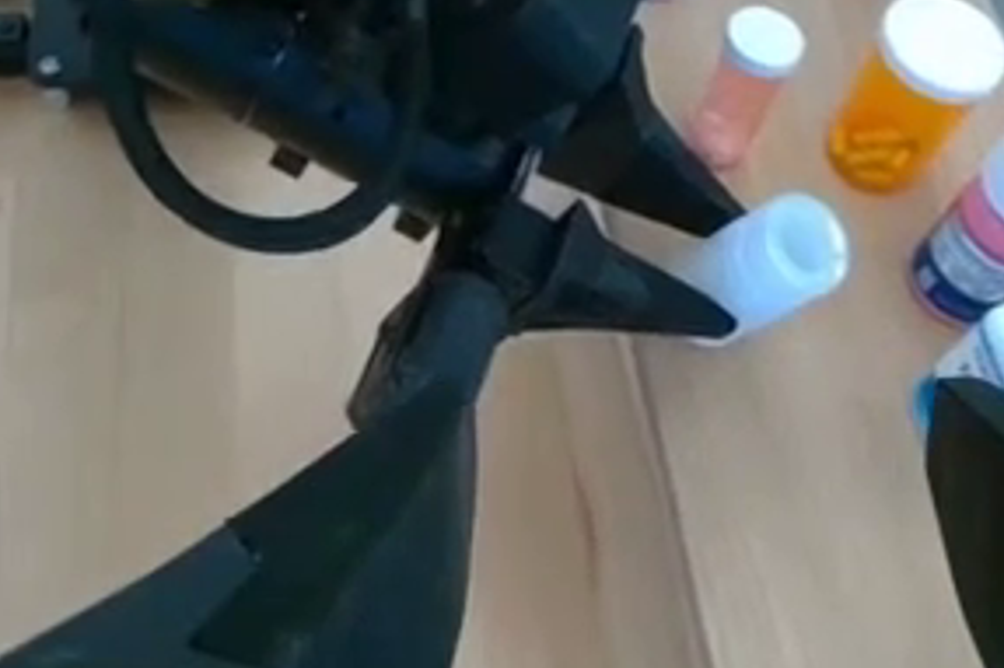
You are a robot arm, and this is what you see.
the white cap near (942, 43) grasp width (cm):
4.5
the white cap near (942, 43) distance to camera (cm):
38.2
